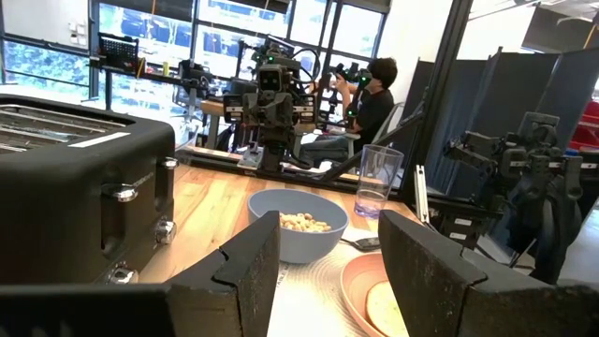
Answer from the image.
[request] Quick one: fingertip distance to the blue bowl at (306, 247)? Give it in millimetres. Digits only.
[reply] 297
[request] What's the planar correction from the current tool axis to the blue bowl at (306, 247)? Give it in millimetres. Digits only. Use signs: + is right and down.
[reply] (-6, 172)
